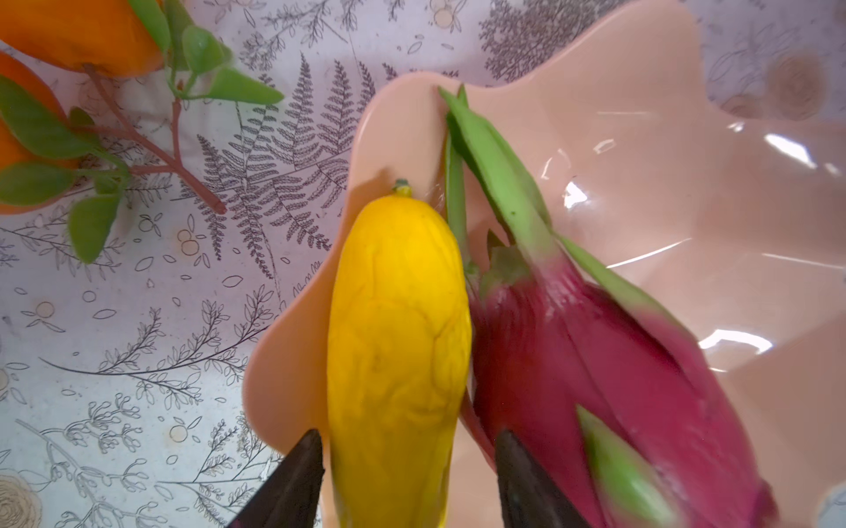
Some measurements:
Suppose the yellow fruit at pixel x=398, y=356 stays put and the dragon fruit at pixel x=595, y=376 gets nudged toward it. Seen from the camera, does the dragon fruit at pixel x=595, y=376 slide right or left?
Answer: Left.
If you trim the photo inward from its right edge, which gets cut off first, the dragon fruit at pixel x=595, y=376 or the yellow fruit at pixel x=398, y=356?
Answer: The dragon fruit.
